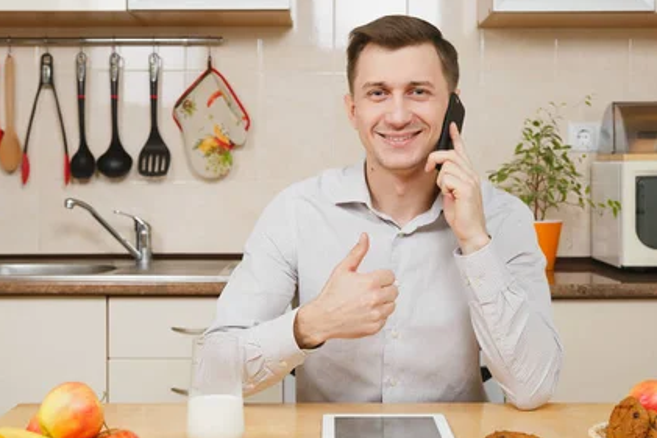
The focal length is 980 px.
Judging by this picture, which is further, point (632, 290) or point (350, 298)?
point (632, 290)

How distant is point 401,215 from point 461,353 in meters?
0.30

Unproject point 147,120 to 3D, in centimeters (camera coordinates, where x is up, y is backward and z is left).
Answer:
(33, -331, 61)

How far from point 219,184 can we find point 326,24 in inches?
25.7

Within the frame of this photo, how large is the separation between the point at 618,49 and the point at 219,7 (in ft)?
4.44

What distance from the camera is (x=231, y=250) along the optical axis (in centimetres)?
333

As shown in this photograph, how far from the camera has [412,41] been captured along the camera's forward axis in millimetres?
1853

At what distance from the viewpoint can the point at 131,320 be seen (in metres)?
2.72

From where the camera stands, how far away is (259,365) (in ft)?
5.48

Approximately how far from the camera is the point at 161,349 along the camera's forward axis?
2729 millimetres

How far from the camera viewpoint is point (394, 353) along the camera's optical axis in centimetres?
188

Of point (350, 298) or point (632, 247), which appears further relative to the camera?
point (632, 247)

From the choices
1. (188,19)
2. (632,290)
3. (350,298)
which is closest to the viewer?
(350,298)

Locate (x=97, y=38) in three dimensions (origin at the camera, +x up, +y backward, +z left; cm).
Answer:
(61, -329, 78)

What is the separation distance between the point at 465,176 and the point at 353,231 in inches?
14.3

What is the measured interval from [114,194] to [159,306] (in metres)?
0.72

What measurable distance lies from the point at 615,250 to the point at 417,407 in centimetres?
156

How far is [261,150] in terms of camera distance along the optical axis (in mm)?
3308

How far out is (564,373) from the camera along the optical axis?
267 cm

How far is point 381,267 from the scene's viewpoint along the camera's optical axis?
195cm

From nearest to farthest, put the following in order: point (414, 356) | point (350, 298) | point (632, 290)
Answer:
point (350, 298) < point (414, 356) < point (632, 290)

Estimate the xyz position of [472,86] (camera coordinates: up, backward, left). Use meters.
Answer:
(0.45, -3.29, -0.48)

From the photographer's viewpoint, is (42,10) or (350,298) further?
(42,10)
